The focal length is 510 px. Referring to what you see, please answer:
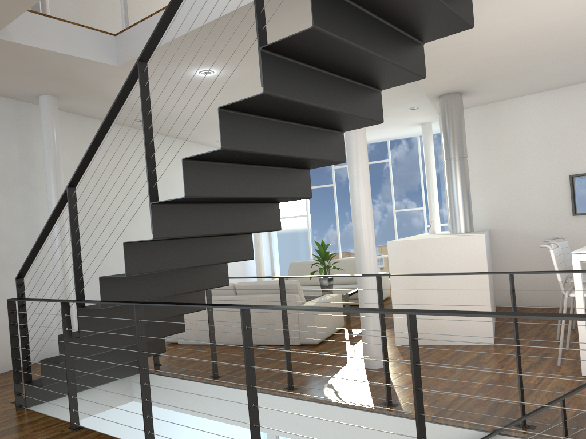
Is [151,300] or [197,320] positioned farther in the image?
[197,320]

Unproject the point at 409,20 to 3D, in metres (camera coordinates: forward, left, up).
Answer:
(2.14, -0.49, 0.90)

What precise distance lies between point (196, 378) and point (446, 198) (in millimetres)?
3620

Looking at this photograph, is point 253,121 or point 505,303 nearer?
point 253,121

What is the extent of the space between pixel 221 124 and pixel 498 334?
3.18 metres

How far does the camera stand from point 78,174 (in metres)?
2.75

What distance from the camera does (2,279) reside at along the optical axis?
172 inches

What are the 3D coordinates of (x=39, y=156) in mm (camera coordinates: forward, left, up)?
(4820, 2411, 727)

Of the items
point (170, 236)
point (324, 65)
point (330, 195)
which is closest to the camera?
point (324, 65)

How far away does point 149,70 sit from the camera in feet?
13.6

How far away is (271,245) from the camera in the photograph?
9.36m

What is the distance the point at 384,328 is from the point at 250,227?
925mm

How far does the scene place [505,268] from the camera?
548cm

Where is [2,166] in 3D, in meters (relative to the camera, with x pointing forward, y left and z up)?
(4.45, 2.55, 0.59)

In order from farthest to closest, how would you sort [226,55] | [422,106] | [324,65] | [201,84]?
[422,106], [201,84], [226,55], [324,65]

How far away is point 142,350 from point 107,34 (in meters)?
2.73

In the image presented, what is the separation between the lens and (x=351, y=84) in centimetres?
237

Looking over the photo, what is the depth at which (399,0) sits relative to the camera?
194cm

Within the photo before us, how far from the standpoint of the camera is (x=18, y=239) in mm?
4540

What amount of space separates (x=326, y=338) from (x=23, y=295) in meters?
2.49

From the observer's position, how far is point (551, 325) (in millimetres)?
4349

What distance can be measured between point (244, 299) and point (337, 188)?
471 cm
